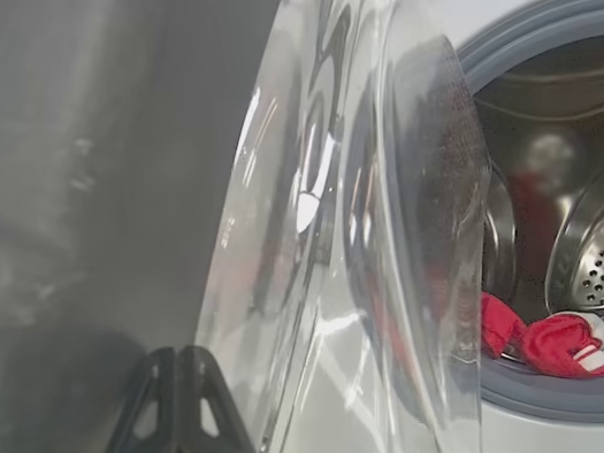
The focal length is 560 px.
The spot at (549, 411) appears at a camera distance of 51.6 centimetres.
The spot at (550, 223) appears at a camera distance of 81.0 centimetres.
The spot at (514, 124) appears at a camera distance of 81.0 centimetres.
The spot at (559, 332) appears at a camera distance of 56.7 centimetres.
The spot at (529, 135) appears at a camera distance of 80.9 centimetres.
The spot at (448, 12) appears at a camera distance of 46.3 centimetres.
